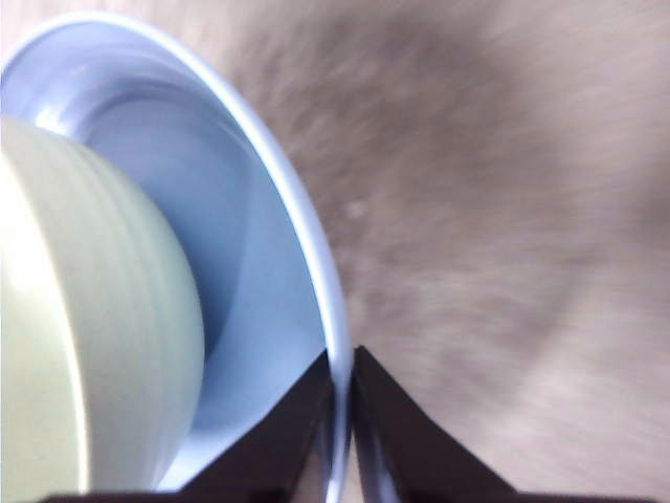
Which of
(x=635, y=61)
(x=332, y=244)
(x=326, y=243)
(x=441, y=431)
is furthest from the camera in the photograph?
(x=332, y=244)

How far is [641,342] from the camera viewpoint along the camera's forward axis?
0.146m

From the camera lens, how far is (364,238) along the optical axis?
0.197 metres

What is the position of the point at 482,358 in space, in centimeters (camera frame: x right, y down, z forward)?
(5.0, 3.9, 17.1)

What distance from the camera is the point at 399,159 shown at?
0.624 feet

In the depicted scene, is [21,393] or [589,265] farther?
[21,393]

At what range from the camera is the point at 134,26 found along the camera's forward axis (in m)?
0.142

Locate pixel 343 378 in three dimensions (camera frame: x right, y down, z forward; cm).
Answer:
(0.0, 2.9, 10.7)

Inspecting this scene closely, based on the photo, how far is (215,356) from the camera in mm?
177

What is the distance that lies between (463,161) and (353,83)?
61mm

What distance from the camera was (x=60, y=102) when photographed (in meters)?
0.182

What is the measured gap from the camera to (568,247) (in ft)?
0.515

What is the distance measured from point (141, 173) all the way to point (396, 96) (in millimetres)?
105

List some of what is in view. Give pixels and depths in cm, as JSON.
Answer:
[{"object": "bowl", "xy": [84, 314], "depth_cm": 10.6}, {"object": "plate", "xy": [241, 210], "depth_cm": 16.4}]

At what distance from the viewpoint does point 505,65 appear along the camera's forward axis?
0.169 metres

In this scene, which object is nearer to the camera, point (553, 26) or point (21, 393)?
point (553, 26)

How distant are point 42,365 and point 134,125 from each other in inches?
3.97

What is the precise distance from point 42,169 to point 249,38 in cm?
14.7
